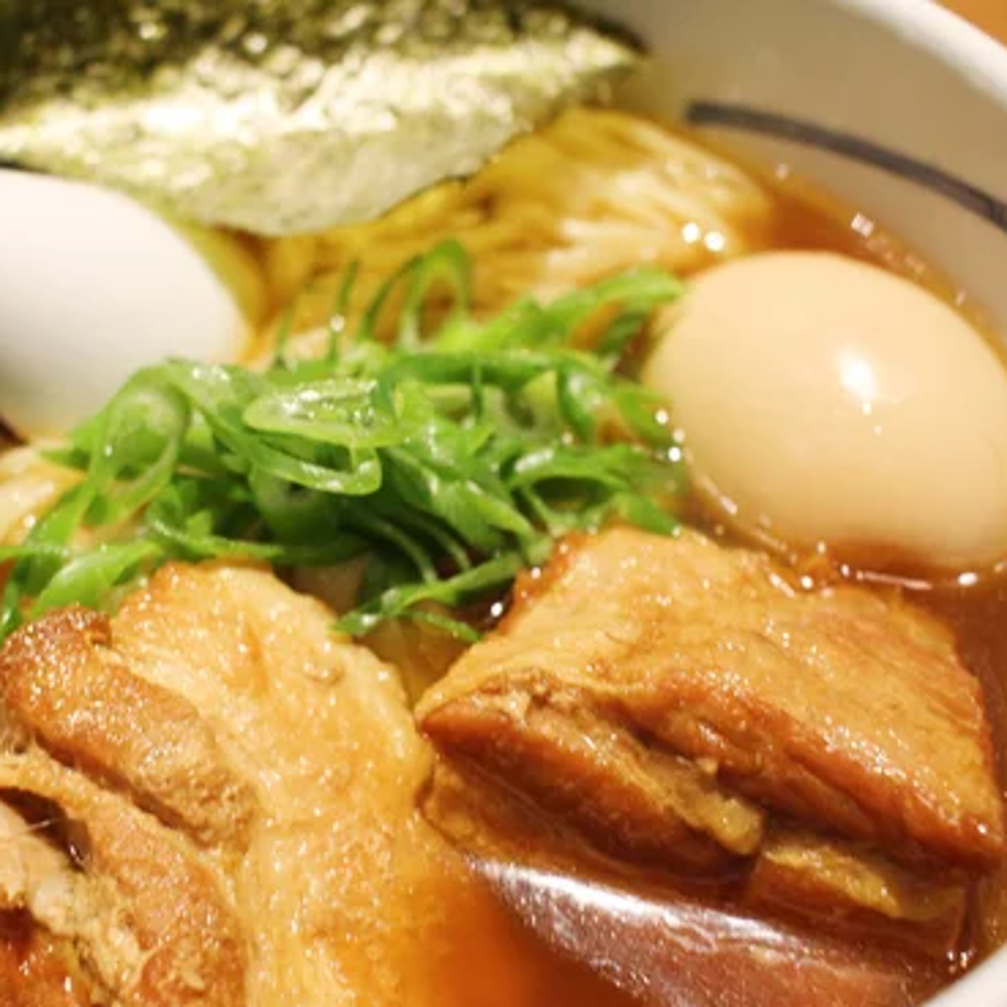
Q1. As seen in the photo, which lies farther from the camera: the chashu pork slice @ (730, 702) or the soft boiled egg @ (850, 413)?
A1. The soft boiled egg

